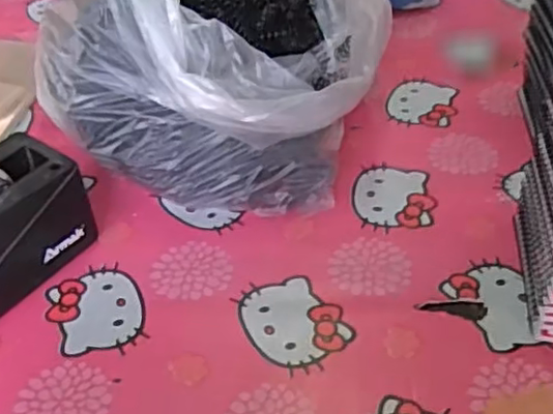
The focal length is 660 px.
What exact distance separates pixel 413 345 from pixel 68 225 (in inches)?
11.50

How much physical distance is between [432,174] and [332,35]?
16.3cm

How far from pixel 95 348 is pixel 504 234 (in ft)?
1.161

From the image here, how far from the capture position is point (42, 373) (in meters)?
0.489

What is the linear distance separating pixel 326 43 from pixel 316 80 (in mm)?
44

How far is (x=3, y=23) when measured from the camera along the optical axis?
2.918 feet

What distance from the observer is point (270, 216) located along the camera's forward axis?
1.960ft

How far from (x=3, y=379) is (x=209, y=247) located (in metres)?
0.192

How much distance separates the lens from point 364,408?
1.522ft

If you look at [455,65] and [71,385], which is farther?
[455,65]

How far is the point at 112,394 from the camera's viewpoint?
1.564 ft

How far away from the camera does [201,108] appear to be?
20.25 inches

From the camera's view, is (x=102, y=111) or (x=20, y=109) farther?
(x=20, y=109)

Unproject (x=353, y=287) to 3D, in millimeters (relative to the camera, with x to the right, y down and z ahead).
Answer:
(63, 65, 540)

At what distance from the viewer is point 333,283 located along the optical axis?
1.779ft

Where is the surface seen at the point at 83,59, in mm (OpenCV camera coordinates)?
(-164, -125, 553)

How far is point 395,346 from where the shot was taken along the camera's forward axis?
1.637 feet

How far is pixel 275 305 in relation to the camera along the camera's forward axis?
52.8 cm

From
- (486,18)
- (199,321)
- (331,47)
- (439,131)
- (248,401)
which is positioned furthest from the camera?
(486,18)

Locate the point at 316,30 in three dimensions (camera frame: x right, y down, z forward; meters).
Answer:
(0.037, -0.164, 0.611)

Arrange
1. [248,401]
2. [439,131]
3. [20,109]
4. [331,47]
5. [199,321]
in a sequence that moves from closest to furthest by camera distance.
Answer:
[248,401], [199,321], [331,47], [439,131], [20,109]

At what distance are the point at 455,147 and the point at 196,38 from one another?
0.288 m

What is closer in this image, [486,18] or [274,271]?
[274,271]
